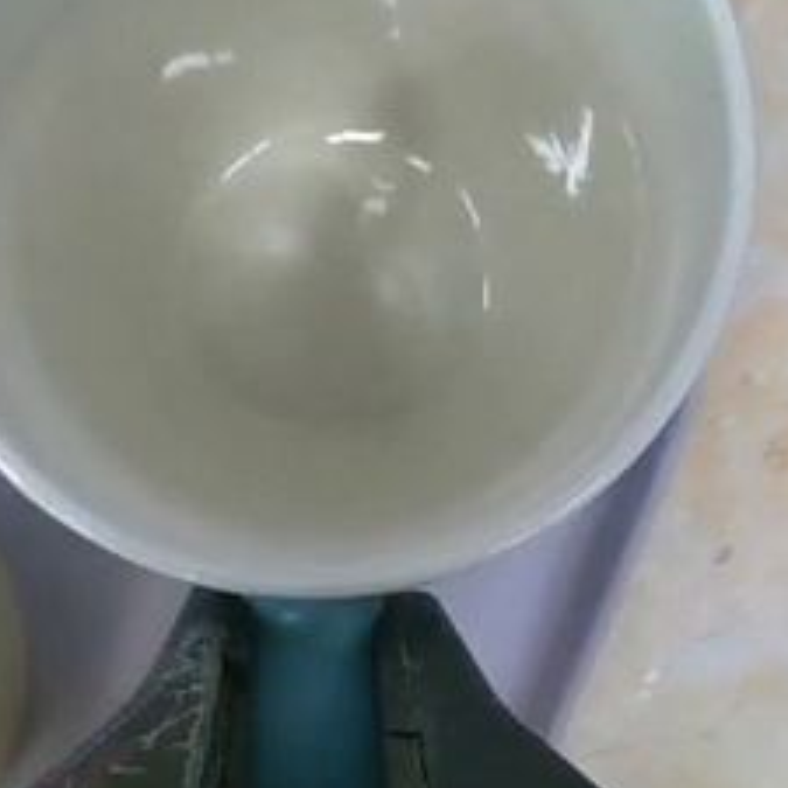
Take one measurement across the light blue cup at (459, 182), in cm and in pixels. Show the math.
Physical size ≈ 7.8 cm
Edges: (4, 476), (725, 12)
Size in the image = sqrt((725 - 4)^2 + (476 - 12)^2) = 857 px
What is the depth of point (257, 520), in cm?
13.3
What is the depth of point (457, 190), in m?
0.16
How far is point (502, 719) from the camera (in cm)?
10.3
